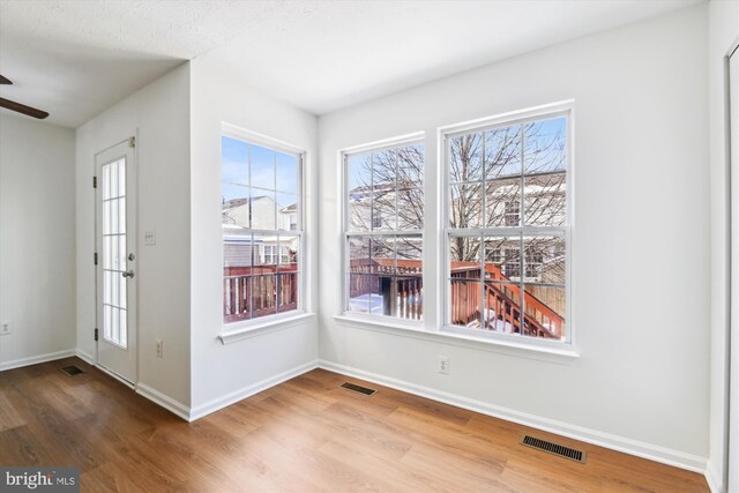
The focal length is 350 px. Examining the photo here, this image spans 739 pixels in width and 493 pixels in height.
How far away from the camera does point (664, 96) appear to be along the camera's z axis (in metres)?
1.94

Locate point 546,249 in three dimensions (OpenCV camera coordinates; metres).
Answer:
(1.21, 0.02, 2.37)

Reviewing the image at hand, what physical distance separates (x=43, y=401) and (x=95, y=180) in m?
2.06

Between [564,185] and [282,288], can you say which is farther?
[282,288]

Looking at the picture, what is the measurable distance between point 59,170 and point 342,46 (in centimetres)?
359

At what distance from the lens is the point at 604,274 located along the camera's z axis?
2105 mm

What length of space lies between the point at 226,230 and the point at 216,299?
0.55 m

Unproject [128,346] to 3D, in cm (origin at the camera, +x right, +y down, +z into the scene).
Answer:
(-208, 87, 299)

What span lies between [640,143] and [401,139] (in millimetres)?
1665

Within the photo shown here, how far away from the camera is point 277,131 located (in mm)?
3100

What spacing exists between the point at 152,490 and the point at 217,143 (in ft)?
7.19

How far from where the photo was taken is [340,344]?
3338mm

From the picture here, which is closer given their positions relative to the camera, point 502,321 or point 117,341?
point 502,321

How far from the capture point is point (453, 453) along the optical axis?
2.04 m

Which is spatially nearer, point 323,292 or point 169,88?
point 169,88

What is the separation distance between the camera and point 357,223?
131 inches

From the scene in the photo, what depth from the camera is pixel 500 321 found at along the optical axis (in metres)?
2.54

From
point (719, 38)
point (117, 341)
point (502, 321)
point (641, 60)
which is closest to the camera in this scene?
point (719, 38)

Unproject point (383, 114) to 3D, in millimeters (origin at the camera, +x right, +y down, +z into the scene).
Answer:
(127, -1162, 3051)

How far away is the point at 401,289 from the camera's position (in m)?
3.05

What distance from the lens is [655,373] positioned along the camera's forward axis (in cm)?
196

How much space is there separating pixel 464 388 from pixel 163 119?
10.1 feet

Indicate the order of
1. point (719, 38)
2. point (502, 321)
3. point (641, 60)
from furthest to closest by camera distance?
point (502, 321) → point (641, 60) → point (719, 38)
